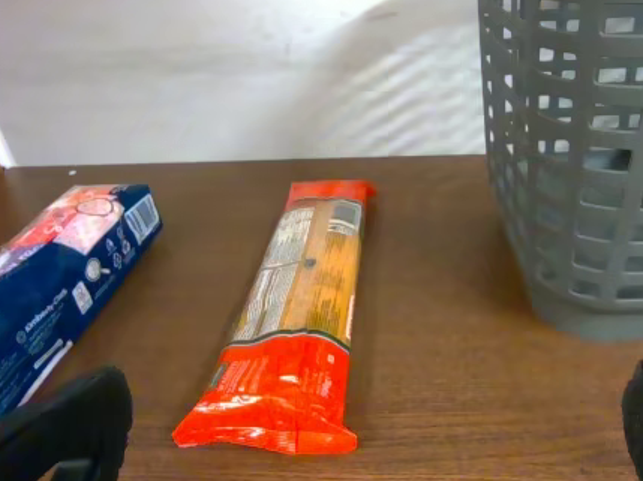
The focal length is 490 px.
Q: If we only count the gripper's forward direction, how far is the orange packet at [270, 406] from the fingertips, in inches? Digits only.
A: 4.7
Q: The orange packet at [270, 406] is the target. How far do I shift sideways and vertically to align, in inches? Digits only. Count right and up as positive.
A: (-2.5, -5.2)
